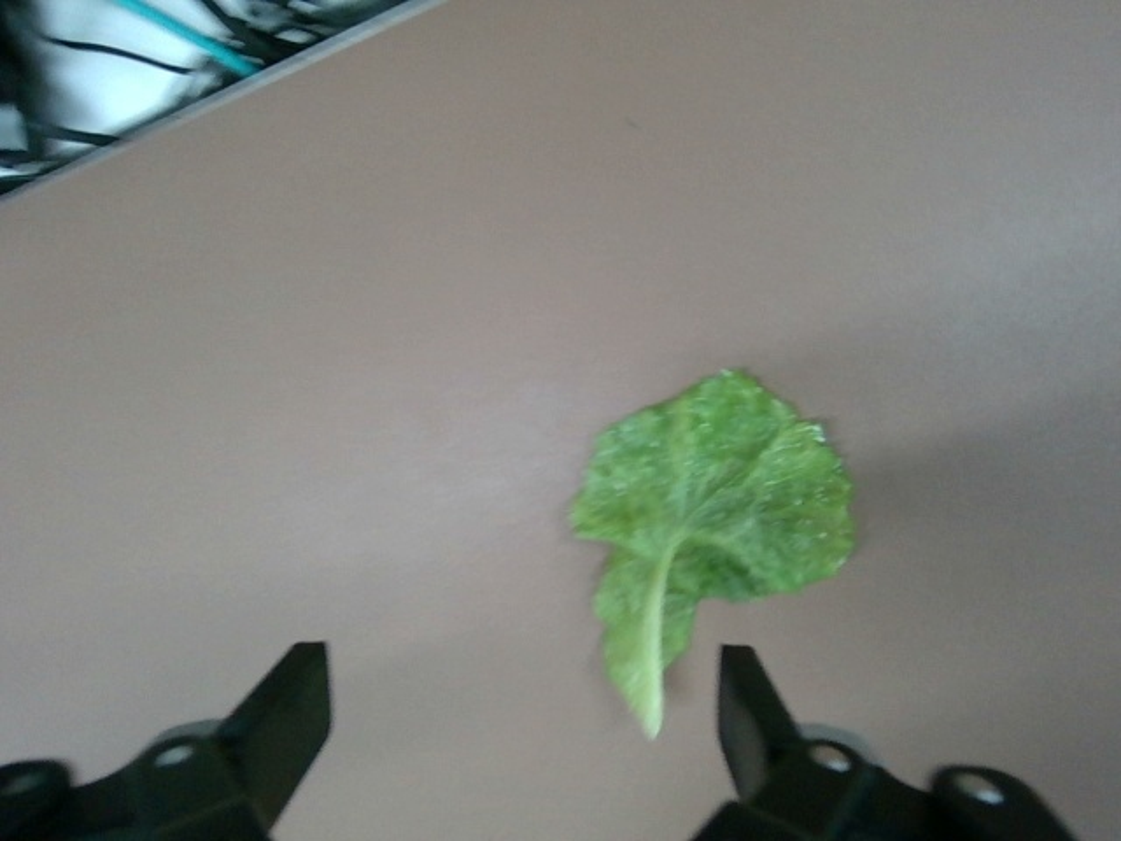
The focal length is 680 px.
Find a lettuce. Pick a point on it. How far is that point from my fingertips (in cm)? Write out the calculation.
Where the fingertips would meet: pixel (523, 684), depth ≈ 16.4 cm
Lettuce: pixel (719, 494), depth ≈ 32.2 cm
Forward = object depth - fingertip depth = 32.2 - 16.4 = 15.8 cm
Right of the fingertips ≈ 8.3 cm
Down from the fingertips ≈ -3.1 cm
Distance = sqrt(forward^2 + right^2 + down^2) = sqrt(15.8^2 + 8.3^2 + (-3.1)^2) = 18.1 cm
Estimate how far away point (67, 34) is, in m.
0.39
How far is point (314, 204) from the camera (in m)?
0.37
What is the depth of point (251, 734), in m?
0.12
